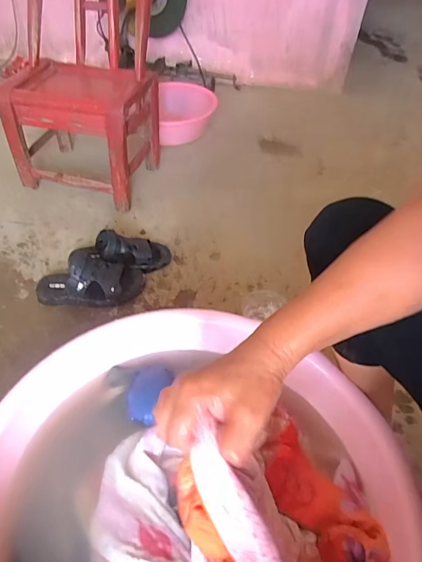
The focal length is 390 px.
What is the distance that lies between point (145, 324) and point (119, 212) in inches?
24.44

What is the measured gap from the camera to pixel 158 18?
5.168ft

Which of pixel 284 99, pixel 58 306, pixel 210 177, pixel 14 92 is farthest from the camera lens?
pixel 284 99

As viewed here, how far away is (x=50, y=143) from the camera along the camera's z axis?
53.32 inches

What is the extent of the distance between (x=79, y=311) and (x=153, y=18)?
4.181 ft

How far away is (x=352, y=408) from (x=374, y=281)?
0.30m

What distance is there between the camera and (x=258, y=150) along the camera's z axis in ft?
4.83

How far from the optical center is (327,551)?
0.48m

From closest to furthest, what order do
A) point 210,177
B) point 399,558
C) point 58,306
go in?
1. point 399,558
2. point 58,306
3. point 210,177

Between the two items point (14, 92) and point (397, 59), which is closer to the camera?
point (14, 92)

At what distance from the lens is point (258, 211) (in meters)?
1.38

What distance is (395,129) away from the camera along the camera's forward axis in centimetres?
159.1

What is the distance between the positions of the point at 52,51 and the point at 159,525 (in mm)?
2193

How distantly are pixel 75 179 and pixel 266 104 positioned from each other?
87.5cm

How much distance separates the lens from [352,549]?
0.48 m

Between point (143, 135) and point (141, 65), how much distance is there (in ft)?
0.73

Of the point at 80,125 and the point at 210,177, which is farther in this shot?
the point at 210,177

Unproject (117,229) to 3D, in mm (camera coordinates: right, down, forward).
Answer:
(-280, -150, 1146)

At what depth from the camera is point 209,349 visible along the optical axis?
686mm

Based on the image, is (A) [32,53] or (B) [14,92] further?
(A) [32,53]

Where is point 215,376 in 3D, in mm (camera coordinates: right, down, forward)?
(2, 81, 326)

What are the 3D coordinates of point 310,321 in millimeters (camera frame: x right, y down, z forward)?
(83, 36, 345)

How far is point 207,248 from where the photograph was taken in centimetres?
110.1
